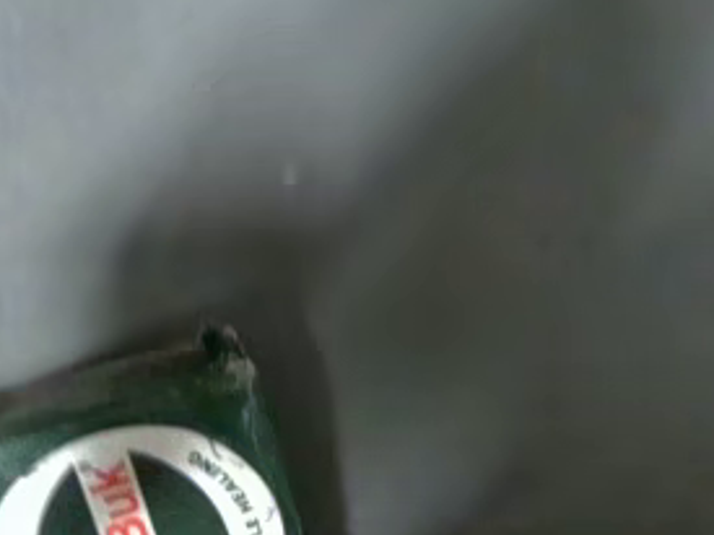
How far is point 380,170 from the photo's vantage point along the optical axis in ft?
0.571

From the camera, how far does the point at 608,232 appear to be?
19.4 centimetres

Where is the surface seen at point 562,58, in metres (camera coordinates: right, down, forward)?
(0.039, -0.041, 0.181)

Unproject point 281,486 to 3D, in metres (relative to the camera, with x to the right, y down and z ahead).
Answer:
(-0.014, 0.041, 0.155)

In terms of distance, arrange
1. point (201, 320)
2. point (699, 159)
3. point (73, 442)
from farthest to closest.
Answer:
point (699, 159), point (201, 320), point (73, 442)

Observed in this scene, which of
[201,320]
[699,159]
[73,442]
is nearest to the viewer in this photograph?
[73,442]

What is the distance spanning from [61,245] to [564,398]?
117 millimetres

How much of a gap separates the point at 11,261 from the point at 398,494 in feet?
0.325

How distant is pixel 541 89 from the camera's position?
18.1cm

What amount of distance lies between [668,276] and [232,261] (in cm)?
9.8

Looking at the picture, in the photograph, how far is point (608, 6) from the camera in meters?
0.182

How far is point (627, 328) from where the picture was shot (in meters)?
0.201

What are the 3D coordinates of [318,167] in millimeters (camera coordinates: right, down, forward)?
(-8, -20, 170)

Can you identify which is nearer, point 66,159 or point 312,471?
point 66,159

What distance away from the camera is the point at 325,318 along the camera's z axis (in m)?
0.177

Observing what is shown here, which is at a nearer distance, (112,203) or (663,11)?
(112,203)

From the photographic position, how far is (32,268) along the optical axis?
15.4 cm

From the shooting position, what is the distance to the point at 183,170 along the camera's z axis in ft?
0.527

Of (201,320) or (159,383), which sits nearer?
(159,383)

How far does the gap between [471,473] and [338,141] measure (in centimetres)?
8.2

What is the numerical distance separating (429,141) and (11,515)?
0.354 ft

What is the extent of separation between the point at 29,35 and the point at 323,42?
0.179ft

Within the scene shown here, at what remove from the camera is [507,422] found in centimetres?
19.7
